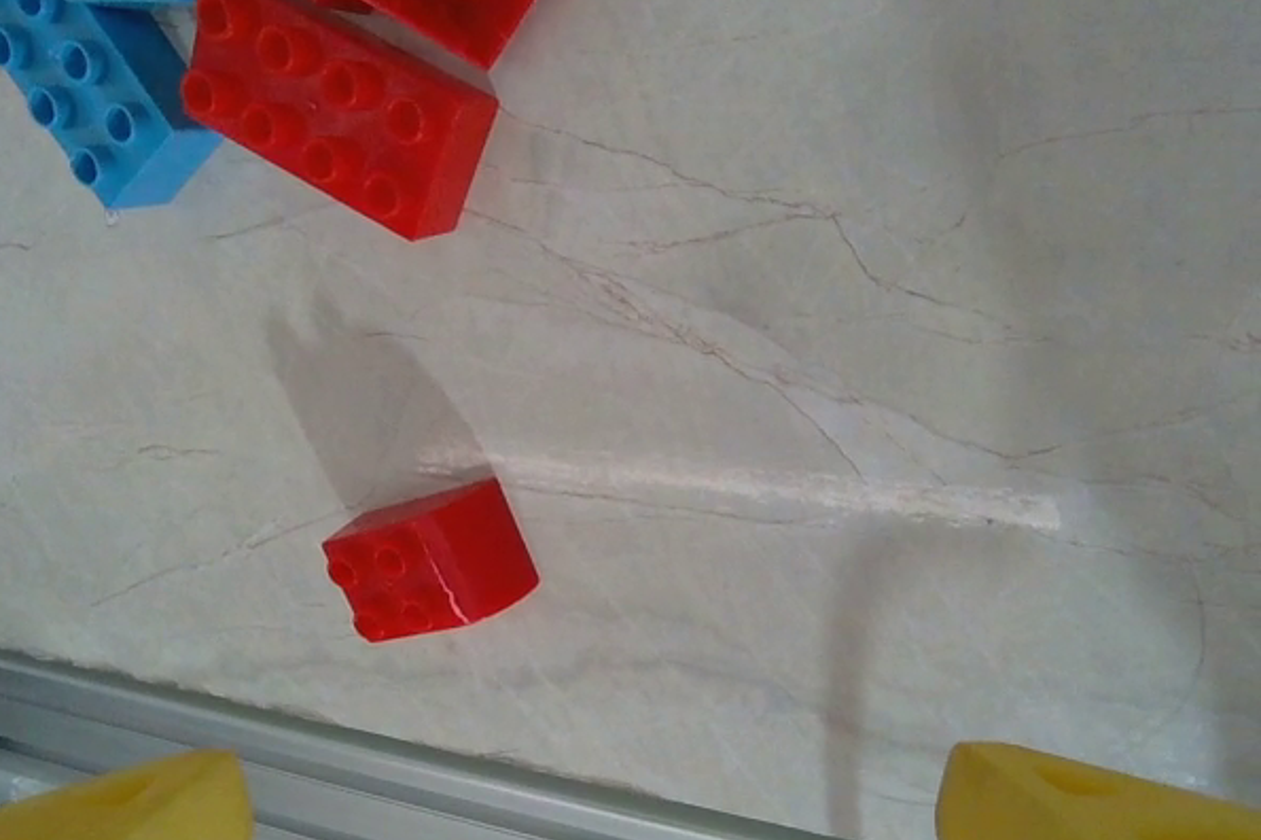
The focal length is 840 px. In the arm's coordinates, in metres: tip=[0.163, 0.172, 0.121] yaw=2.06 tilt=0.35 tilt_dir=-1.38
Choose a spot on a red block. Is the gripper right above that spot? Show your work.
Red block: pixel (433, 563)
Going straight down, the gripper lands at: (746, 464)
Error right in the image ≈ -0.074 m
Error up in the image ≈ -0.028 m
Image right, in the arm's axes = (cos(yaw), sin(yaw)) = (cos(2.06), sin(2.06)) = (-0.470, 0.883)
Image up, in the arm's axes = (-sin(yaw), cos(yaw)) = (-0.883, -0.470)
Move = error right × image right + error up × image up = -0.074 × (-0.470, 0.883) + (-0.028) × (-0.883, -0.470) = (0.060, -0.052) m
Goal = tip + move = (0.163, 0.172) + (0.060, -0.052) = (0.223, 0.120) m
Length of the move = √(0.060² + (-0.052)²) = 0.079 m
Lined up (within 0.02 m)? 0.079 ≥ 0.02, so no
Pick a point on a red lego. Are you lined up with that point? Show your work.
Red lego: pixel (467, 7)
Going straight down, the gripper lands at: (746, 464)
Error right in the image ≈ -0.055 m
Error up in the image ≈ 0.095 m
Image right, in the arm's axes = (cos(yaw), sin(yaw)) = (cos(2.06), sin(2.06)) = (-0.470, 0.883)
Image up, in the arm's axes = (-sin(yaw), cos(yaw)) = (-0.883, -0.470)
Move = error right × image right + error up × image up = -0.055 × (-0.470, 0.883) + 0.095 × (-0.883, -0.470) = (-0.058, -0.093) m
Goal = tip + move = (0.163, 0.172) + (-0.058, -0.093) = (0.105, 0.079) m
Length of the move = √((-0.058)² + (-0.093)²) = 0.110 m
Lined up (within 0.02 m)? 0.110 ≥ 0.02, so no
